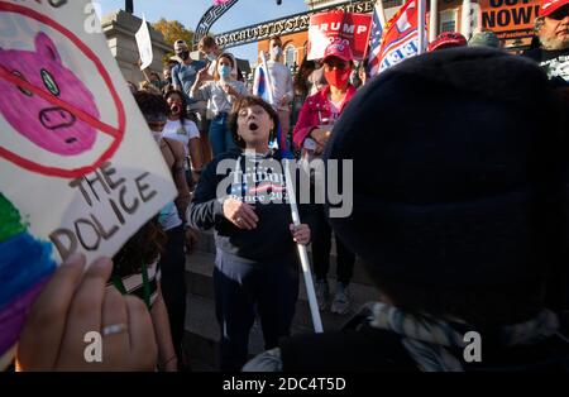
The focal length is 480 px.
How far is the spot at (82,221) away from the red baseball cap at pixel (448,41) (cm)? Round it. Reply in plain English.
About 198 cm.
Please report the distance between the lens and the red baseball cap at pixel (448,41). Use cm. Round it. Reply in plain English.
Depth: 229 cm.
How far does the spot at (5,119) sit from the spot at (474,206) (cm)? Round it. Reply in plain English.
81 cm
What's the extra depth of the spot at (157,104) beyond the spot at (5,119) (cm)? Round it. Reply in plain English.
It's 130 cm deeper.
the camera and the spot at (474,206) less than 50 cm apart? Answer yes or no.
no
